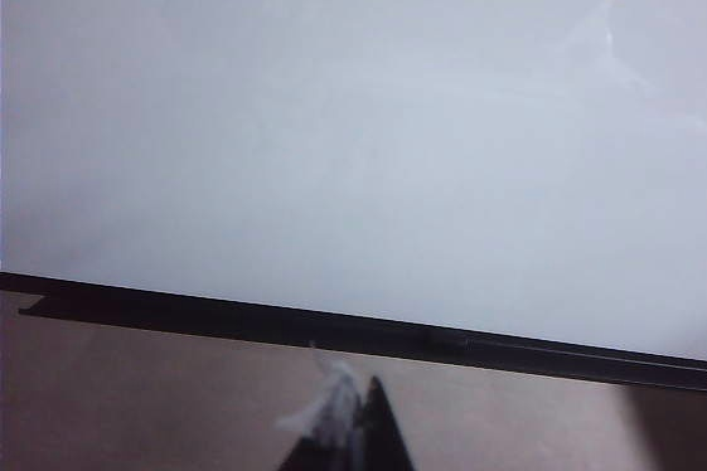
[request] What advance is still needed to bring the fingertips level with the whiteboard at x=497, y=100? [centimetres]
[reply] Approx. 31.7 centimetres.
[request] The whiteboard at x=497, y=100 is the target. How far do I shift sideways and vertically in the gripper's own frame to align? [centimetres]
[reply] 6.5 centimetres to the right and 7.4 centimetres down.
